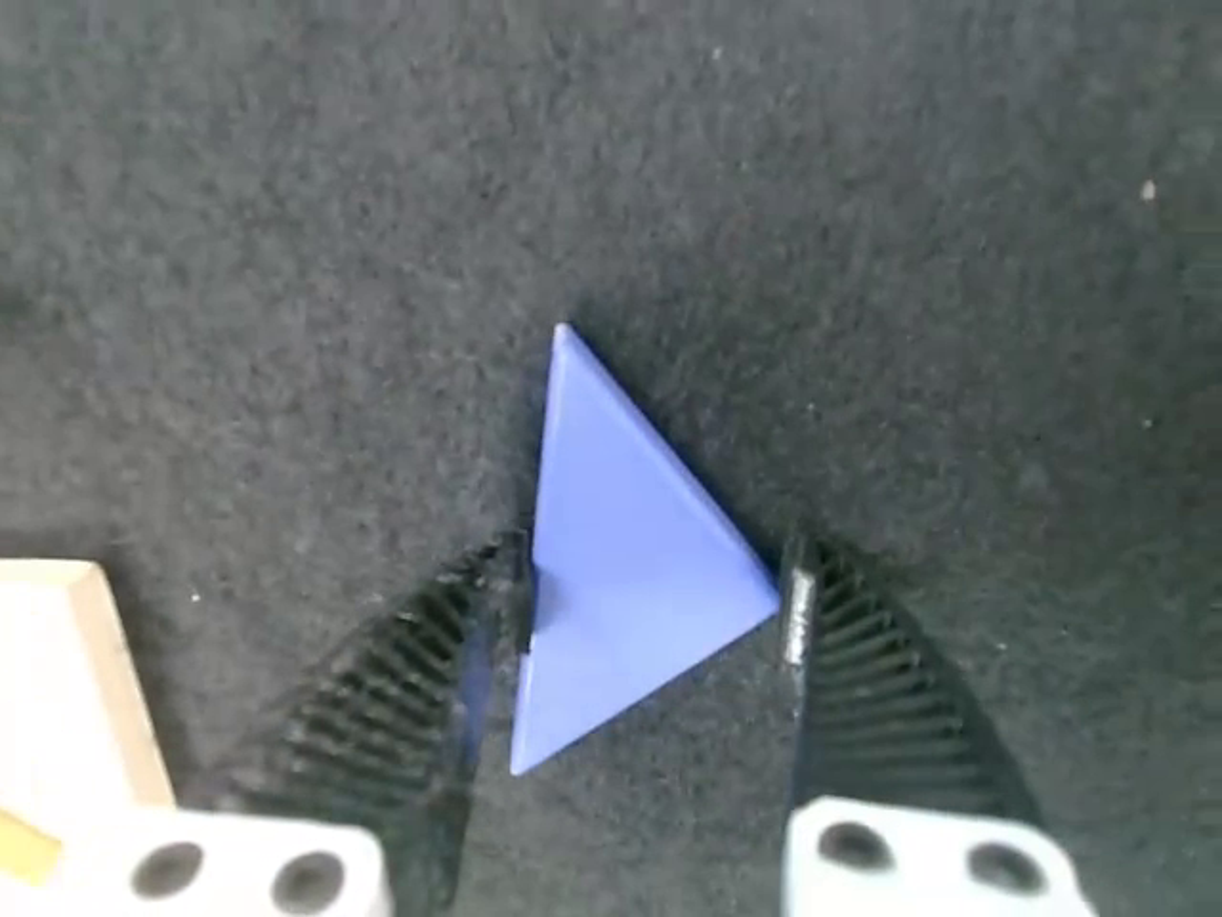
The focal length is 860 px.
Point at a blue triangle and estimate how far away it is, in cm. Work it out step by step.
Position in the image: (652, 581)
Edges: (534, 548), (765, 572)
Span in pixels = sqrt((765 - 534)^2 + (572 - 548)^2) = 232 px
Real span: about 3.0 cm
Depth = focal length * real span / span in pixels = 860 * 3.0 / 232 = 11.1 cm
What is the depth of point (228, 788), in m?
0.083
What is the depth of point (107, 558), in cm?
12.2
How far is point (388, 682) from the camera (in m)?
0.097
